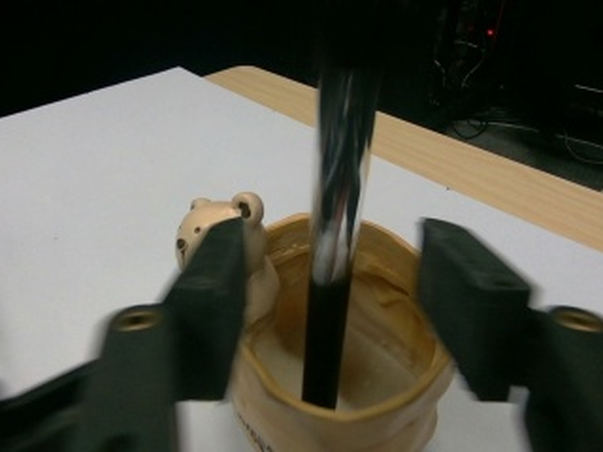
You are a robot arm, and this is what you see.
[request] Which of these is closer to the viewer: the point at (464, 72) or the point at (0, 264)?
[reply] Of the point at (464, 72) and the point at (0, 264), the lower depth value goes to the point at (0, 264).
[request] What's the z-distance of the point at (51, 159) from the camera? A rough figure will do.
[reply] The distance between the lens and the point at (51, 159) is 0.4 metres.
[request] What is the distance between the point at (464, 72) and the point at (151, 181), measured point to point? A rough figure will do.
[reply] The 3D distance between the point at (464, 72) and the point at (151, 181) comes to 1.7 metres.
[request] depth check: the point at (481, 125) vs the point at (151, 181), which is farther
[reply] Of the pair the point at (481, 125) and the point at (151, 181), the one farther out is the point at (481, 125).
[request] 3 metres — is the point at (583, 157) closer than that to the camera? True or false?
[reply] True
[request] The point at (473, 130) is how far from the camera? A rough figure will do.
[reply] From where the picture was taken, the point at (473, 130) is about 1.7 metres away.
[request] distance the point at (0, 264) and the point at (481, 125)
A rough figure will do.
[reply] Measured in 3D, the distance from the point at (0, 264) to the point at (481, 125) is 1.8 metres.
